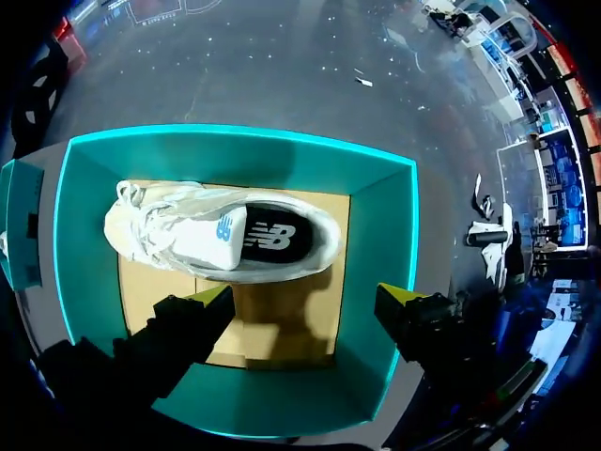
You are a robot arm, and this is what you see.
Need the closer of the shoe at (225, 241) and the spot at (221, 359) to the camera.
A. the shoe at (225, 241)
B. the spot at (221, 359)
A.
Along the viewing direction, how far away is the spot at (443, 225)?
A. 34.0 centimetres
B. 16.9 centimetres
A.
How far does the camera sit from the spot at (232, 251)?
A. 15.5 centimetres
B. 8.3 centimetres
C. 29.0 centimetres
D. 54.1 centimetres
A.
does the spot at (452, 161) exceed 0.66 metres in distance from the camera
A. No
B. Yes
B.
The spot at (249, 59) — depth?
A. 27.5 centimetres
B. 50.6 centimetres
A.
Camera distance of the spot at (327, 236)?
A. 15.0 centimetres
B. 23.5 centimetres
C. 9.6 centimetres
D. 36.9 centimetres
A.
